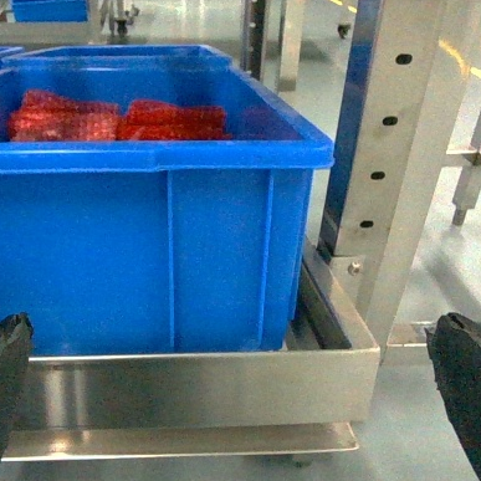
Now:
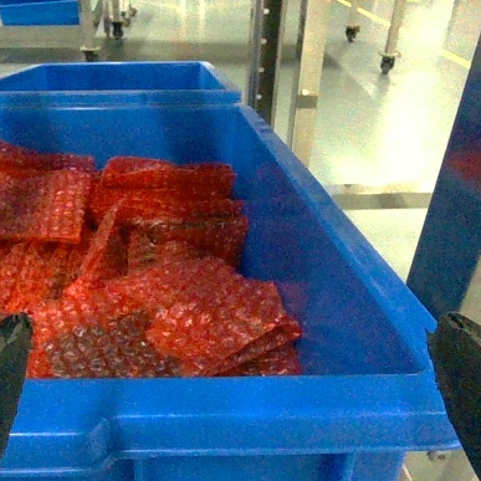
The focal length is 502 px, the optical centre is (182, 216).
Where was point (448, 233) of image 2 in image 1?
[349, 113]
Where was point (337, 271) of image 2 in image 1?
[279, 129]
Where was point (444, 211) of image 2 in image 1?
[347, 101]
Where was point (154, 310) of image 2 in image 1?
hidden
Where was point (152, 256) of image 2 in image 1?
hidden
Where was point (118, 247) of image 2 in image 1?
hidden
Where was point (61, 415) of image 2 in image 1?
[136, 148]
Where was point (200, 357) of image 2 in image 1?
hidden
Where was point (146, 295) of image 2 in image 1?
hidden
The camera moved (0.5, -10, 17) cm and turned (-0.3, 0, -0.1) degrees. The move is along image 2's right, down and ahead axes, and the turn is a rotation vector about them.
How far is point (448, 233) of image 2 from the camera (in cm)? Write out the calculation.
Same point in image 1: (349, 113)
Lens distortion: small
Corrected for the turn = (349, 113) rotated by (0.3, 0, 0.1) degrees = (349, 111)
Disparity in y = 111 − 233 = -122 px
Pixels from centre = 111 − 216 = -105 px
Depth = (focal length × move down − pixels from centre × move ahead) ÷ disparity = (502 × (-10) − (-105) × 17) ÷ (-122) = (-5020 − (-1785)) ÷ (-122) = -3235 ÷ (-122) = 26.5 cm
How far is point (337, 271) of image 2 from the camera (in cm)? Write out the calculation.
Same point in image 1: (279, 129)
Lens distortion: small
Corrected for the turn = (279, 129) rotated by (0.3, 0, 0.1) degrees = (279, 126)
Disparity in y = 126 − 271 = -145 px
Pixels from centre = 126 − 216 = -90 px
Depth = (focal length × move down − pixels from centre × move ahead) ÷ disparity = (502 × (-10) − (-90) × 17) ÷ (-145) = (-5020 − (-1530)) ÷ (-145) = -3490 ÷ (-145) = 24.1 cm
